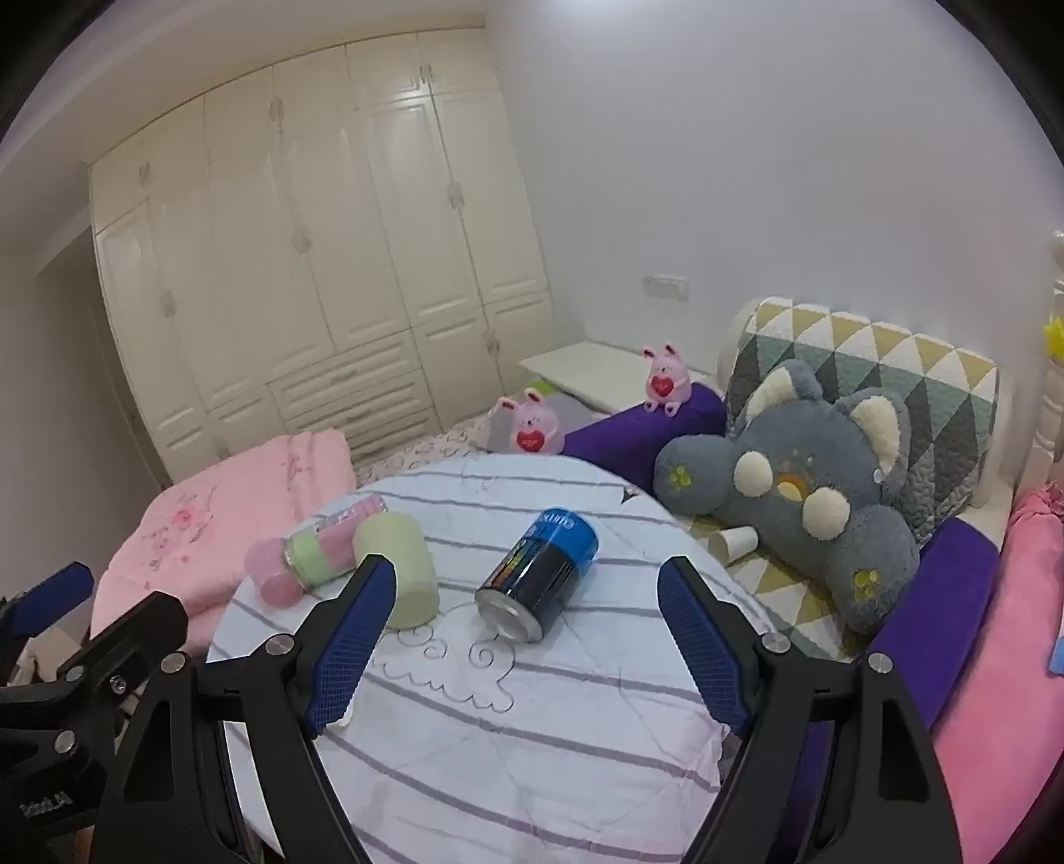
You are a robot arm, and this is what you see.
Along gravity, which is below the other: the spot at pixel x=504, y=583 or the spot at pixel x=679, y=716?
spot at pixel x=679, y=716
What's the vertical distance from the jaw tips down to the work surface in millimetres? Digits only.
187
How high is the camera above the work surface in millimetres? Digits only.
279
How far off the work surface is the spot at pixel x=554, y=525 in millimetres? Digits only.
59
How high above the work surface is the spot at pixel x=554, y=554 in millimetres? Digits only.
52
